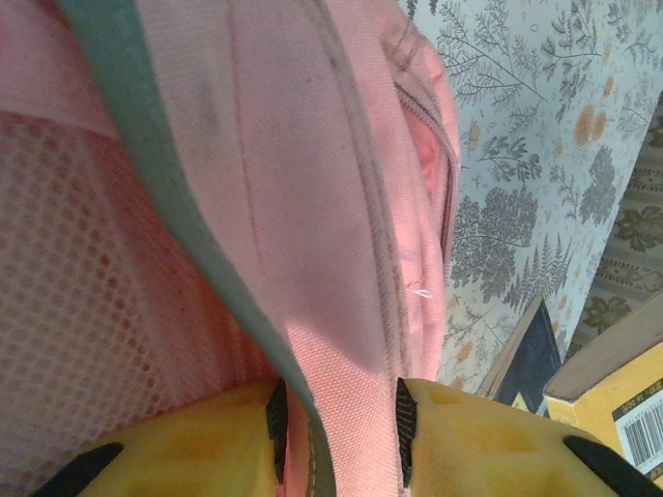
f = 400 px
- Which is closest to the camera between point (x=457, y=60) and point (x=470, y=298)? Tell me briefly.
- The closer one is point (x=457, y=60).
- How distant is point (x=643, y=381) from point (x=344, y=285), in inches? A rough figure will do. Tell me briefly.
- Around 6 inches.
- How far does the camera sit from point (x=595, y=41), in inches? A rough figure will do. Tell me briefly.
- 14 inches, roughly.
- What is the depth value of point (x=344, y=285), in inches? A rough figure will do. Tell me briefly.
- Maybe 4 inches.
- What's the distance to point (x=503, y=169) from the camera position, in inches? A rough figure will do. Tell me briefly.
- 12 inches or so.
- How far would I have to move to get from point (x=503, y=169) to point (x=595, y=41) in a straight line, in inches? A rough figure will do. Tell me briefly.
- They're about 6 inches apart.
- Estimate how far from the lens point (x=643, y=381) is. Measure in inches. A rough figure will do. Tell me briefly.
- That's 6 inches.
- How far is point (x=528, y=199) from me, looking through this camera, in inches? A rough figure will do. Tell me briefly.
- The depth is 14 inches.
